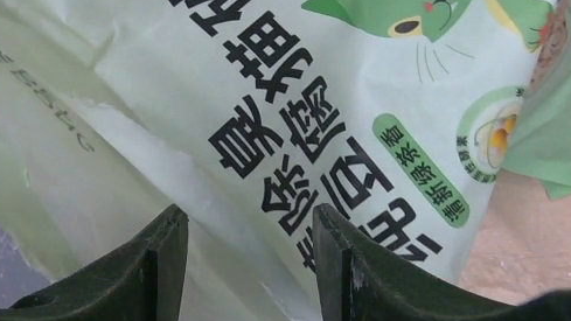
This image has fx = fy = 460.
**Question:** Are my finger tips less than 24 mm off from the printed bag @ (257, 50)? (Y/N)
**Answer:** N

